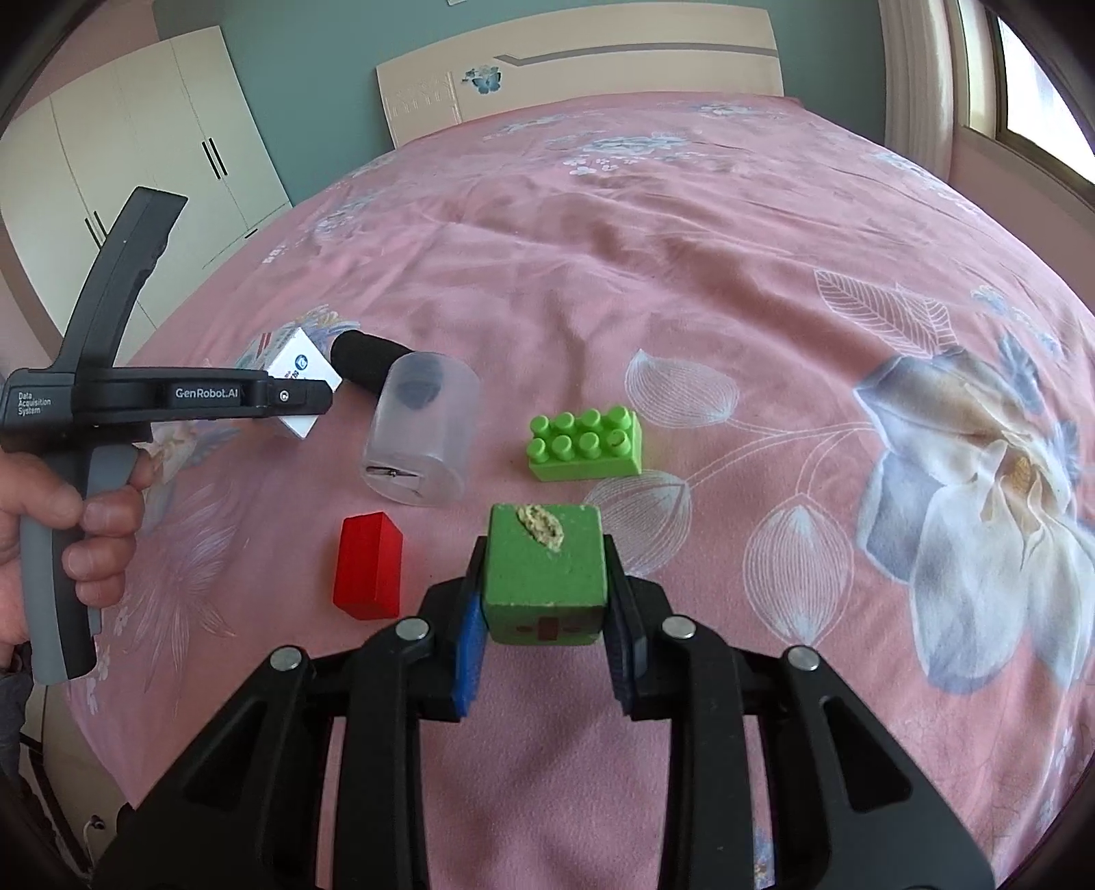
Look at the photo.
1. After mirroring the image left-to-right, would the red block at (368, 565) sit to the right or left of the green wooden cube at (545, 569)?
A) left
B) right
B
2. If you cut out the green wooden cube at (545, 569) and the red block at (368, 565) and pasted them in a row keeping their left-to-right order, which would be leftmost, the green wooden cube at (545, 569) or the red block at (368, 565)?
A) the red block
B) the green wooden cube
A
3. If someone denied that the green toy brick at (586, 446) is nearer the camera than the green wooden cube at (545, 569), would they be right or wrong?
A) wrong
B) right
B
